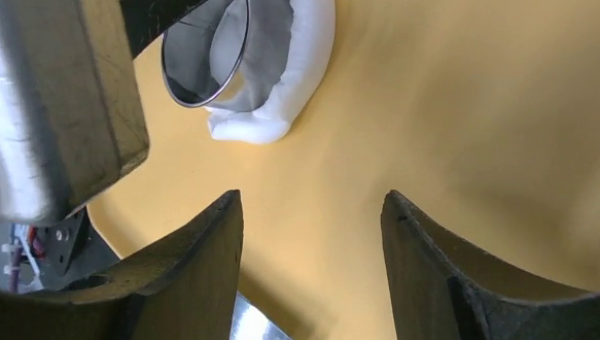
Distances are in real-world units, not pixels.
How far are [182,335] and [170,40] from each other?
0.180 meters

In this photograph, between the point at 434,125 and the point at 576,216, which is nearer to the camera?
the point at 576,216

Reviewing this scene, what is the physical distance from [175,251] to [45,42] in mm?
48

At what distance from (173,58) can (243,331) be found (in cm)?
13.9

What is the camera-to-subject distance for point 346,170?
0.190 meters

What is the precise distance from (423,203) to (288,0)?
109mm

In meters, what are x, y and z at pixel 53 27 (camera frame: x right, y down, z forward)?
(-0.035, -0.020, 0.063)

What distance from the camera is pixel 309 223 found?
0.201 m

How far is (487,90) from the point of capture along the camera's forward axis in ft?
0.497

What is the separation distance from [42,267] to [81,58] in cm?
39.3

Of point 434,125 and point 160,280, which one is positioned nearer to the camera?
point 160,280

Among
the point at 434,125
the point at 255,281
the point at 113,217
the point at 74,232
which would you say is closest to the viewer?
the point at 434,125

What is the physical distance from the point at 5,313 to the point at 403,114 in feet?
0.497

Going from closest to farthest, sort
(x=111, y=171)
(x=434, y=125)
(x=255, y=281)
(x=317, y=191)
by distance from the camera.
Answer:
(x=111, y=171) < (x=434, y=125) < (x=317, y=191) < (x=255, y=281)

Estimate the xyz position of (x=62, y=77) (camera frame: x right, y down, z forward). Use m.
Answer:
(-0.035, -0.013, 0.065)

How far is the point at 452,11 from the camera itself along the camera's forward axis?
6.36 inches

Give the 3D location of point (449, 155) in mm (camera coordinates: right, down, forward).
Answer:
(54, -6, 159)

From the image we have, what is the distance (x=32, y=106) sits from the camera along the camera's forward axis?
62 millimetres

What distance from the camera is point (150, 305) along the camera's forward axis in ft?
0.222

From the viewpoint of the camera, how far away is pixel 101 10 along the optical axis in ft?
0.229

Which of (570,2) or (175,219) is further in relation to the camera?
(175,219)

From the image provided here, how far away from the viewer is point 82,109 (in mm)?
69

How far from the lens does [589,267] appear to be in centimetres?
12.9
